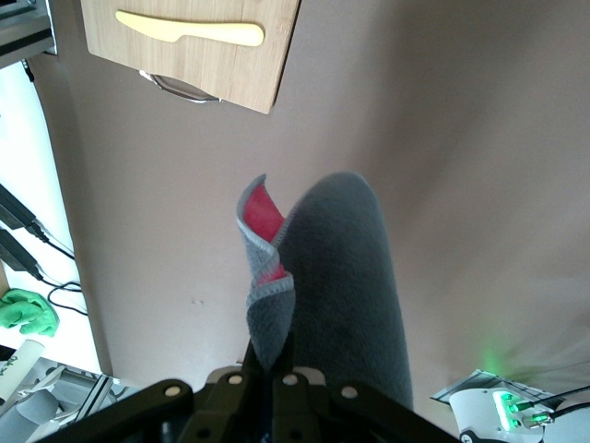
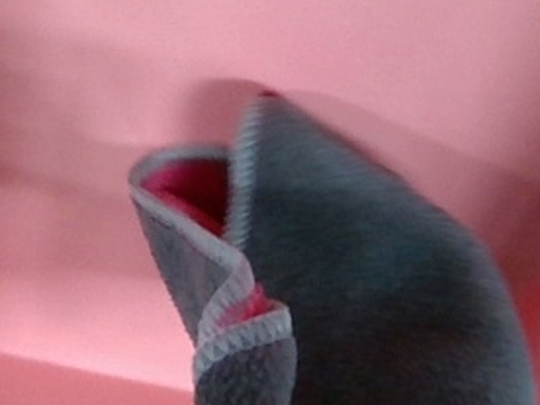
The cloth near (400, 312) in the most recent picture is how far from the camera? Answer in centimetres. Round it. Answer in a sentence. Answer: The cloth near (400, 312) in the most recent picture has a depth from the camera of 21 centimeters.
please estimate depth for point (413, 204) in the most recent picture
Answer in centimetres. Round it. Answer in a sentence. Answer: Point (413, 204) in the most recent picture lies at roughly 23 centimeters from the camera.
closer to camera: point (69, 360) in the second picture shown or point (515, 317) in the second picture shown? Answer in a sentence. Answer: Checking point (69, 360) in the second picture shown against point (515, 317) in the second picture shown, the one with less depth is point (515, 317) in the second picture shown.
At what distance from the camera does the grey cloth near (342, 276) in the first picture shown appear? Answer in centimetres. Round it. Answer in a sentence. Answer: The camera's distance to the grey cloth near (342, 276) in the first picture shown comes out to 16 centimeters.
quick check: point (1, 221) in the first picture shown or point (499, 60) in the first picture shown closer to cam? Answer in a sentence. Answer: Of point (1, 221) in the first picture shown and point (499, 60) in the first picture shown, the one in front from the camera's view is point (499, 60) in the first picture shown.
